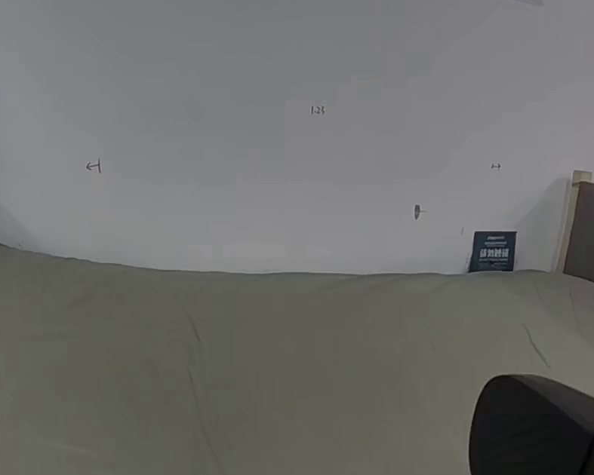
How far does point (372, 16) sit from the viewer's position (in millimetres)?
1123

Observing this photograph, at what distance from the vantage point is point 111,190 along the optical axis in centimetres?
115.7

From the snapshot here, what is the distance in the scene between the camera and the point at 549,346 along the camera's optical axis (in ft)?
2.734

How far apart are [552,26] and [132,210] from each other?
1.521m

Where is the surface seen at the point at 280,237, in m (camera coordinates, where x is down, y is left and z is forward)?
(0.002, 0.048, 1.260)

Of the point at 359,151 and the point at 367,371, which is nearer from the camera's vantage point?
the point at 367,371

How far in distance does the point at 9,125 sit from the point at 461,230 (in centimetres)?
146.1

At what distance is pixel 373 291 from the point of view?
1.121 m

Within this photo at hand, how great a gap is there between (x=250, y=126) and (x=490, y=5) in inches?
34.28

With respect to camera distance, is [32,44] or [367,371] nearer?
[367,371]

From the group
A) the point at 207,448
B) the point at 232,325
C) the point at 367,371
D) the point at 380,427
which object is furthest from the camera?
the point at 232,325

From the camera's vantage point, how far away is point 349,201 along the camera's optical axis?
1262 mm

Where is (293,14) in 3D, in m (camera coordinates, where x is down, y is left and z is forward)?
(-0.623, -0.002, 1.093)

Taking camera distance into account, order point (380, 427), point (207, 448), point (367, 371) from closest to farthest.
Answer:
point (207, 448)
point (380, 427)
point (367, 371)

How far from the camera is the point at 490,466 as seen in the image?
0.082 metres

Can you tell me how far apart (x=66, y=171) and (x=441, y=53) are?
1185 mm

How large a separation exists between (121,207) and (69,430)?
0.791 m

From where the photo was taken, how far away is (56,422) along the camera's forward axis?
50.6 cm

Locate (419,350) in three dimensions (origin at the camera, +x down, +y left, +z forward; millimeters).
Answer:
(231, -247, 832)

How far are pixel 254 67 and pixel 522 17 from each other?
3.013 ft

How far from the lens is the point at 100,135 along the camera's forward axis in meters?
1.111

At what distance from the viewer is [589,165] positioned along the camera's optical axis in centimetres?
136.1

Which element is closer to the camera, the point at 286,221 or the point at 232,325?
the point at 232,325
